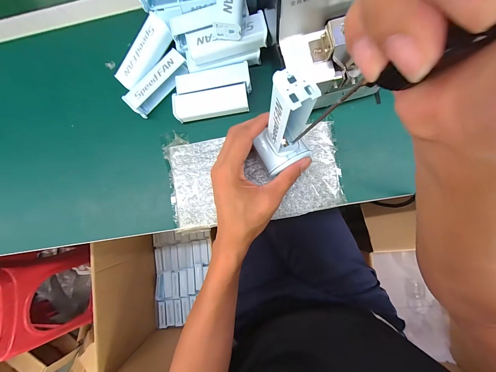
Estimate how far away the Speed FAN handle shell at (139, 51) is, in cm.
31.5
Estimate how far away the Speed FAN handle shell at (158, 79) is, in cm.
33.0
